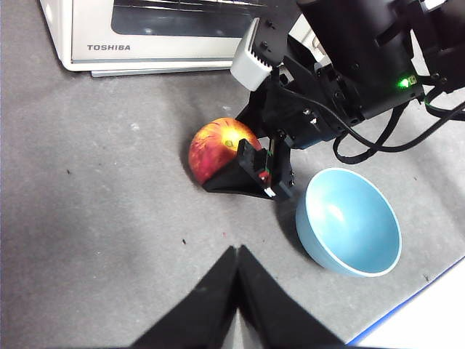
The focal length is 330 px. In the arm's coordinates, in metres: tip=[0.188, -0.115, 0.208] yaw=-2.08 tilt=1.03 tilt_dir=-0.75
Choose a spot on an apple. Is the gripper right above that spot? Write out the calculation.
Apple: pixel (218, 142)
Going straight down, the gripper lands at: (153, 341)
Error right in the picture ≈ 0.026 m
Error up in the picture ≈ 0.163 m
Picture right, in the arm's axes = (cos(yaw), sin(yaw)) = (cos(-2.08), sin(-2.08)) = (-0.487, -0.873)
Picture up, in the arm's axes = (-sin(yaw), cos(yaw)) = (0.873, -0.487)
Move = error right × picture right + error up × picture up = 0.026 × (-0.487, -0.873) + 0.163 × (0.873, -0.487) = (0.130, -0.102) m
Target = tip + move = (0.188, -0.115) + (0.130, -0.102) = (0.318, -0.217) m
Length of the move = √(0.130² + (-0.102)²) = 0.165 m
Lined up (within 0.02 m)? 0.165 ≥ 0.02, so no
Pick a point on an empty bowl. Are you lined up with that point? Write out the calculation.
Empty bowl: pixel (349, 222)
Going straight down, the gripper lands at: (153, 341)
Error right in the picture ≈ 0.215 m
Error up in the picture ≈ 0.141 m
Picture right, in the arm's axes = (cos(yaw), sin(yaw)) = (cos(-2.08), sin(-2.08)) = (-0.487, -0.873)
Picture up, in the arm's axes = (-sin(yaw), cos(yaw)) = (0.873, -0.487)
Move = error right × picture right + error up × picture up = 0.215 × (-0.487, -0.873) + 0.141 × (0.873, -0.487) = (0.018, -0.256) m
Target = tip + move = (0.188, -0.115) + (0.018, -0.256) = (0.206, -0.371) m
Length of the move = √(0.018² + (-0.256)²) = 0.257 m
Lined up (within 0.02 m)? 0.257 ≥ 0.02, so no
